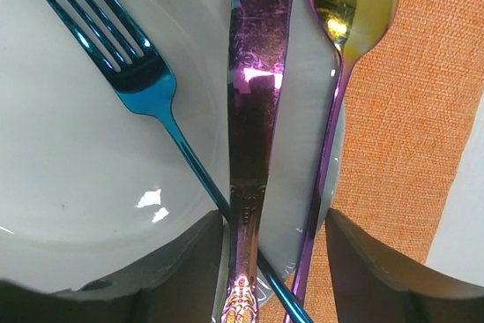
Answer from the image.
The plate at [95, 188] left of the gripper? Yes.
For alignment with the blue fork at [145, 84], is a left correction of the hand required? Yes.
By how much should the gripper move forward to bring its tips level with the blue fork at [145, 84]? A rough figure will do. Estimated 33 millimetres.
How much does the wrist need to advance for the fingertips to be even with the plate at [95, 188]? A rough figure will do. 11 millimetres more.
